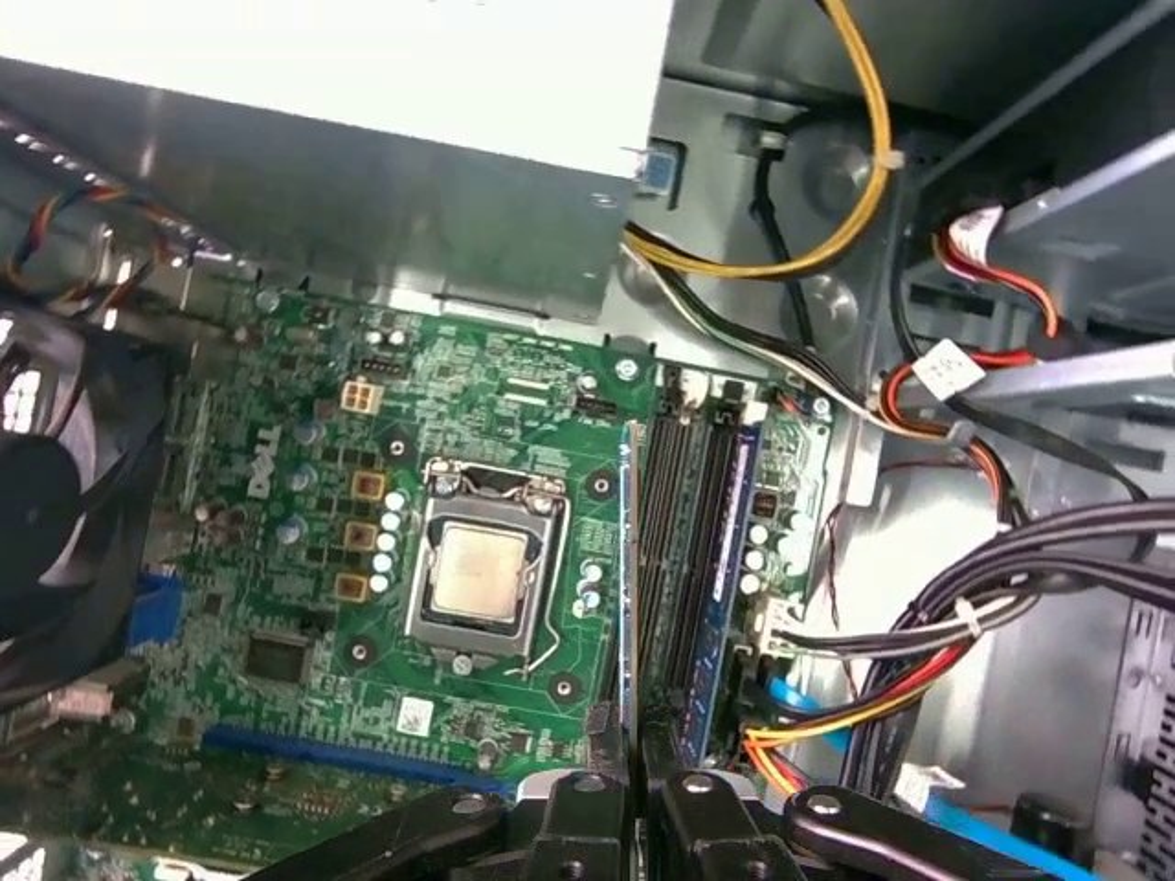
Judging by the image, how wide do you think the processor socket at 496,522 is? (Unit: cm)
4.9 cm
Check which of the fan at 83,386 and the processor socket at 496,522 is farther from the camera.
the processor socket
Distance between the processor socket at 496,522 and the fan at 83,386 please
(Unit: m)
0.129 m
